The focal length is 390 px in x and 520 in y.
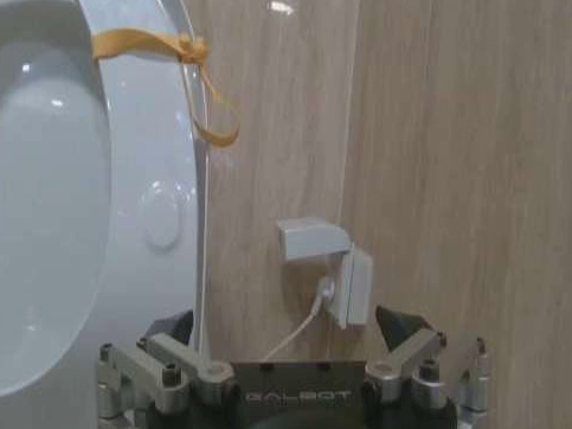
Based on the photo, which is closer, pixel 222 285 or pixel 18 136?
pixel 18 136

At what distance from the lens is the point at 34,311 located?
0.393 meters

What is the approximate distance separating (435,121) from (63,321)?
52.1cm

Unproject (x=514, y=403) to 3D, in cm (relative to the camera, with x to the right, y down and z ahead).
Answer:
(23.1, 14.3, 39.4)

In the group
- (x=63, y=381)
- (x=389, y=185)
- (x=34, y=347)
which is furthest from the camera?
(x=389, y=185)

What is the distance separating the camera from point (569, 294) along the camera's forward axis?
1.146 feet

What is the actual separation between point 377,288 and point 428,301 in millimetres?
142

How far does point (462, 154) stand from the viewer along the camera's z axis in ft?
1.641

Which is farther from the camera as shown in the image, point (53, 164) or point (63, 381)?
point (53, 164)

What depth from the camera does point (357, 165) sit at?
763mm

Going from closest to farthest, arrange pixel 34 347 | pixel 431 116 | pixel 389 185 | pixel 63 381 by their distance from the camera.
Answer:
1. pixel 63 381
2. pixel 34 347
3. pixel 431 116
4. pixel 389 185

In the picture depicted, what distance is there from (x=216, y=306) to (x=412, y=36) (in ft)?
1.611

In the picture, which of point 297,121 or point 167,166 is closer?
point 167,166

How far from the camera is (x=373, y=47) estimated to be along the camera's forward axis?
775 millimetres

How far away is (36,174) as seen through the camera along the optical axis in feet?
1.311

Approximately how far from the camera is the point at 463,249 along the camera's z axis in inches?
19.02

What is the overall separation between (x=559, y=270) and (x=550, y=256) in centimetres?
1.4

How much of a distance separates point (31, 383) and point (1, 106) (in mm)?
227

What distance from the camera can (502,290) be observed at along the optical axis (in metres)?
0.421

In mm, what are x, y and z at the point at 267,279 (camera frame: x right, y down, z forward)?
(-36, 90, 716)

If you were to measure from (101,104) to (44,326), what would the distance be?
18.8 cm

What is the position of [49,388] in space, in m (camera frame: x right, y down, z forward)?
(-0.209, 0.115, 0.329)

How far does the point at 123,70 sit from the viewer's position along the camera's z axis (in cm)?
35.2
